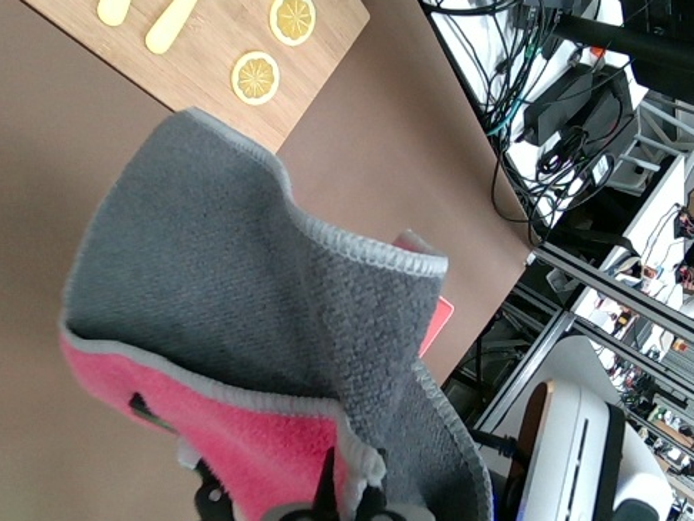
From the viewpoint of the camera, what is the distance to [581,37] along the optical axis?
84.6 centimetres

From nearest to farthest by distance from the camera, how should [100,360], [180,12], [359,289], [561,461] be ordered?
[359,289] < [100,360] < [561,461] < [180,12]

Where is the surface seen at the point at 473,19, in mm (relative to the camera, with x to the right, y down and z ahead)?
(181, -346, 785)

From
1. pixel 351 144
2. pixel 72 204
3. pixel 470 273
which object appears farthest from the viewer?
pixel 470 273

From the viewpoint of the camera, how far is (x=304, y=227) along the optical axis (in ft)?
0.444

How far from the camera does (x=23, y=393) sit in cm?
63.5

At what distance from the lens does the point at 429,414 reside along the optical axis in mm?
154

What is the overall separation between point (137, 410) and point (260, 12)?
1.593 ft

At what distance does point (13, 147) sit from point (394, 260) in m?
0.495

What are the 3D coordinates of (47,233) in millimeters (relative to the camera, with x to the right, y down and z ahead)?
(-292, -26, 564)

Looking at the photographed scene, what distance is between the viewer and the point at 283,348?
0.535ft

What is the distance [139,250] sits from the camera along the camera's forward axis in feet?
0.574

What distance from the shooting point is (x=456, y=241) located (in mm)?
1054

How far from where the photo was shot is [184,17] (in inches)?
20.79

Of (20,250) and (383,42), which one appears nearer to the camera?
(20,250)

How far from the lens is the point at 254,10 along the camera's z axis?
568mm

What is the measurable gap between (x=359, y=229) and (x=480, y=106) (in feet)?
0.948

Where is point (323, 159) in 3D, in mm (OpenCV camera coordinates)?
(-30, -133, 734)

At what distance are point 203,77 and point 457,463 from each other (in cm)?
51.0

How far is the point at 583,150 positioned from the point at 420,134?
0.491m

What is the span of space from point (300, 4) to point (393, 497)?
56.2cm

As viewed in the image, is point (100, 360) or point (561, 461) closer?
point (100, 360)

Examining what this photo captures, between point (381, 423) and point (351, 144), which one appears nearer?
point (381, 423)
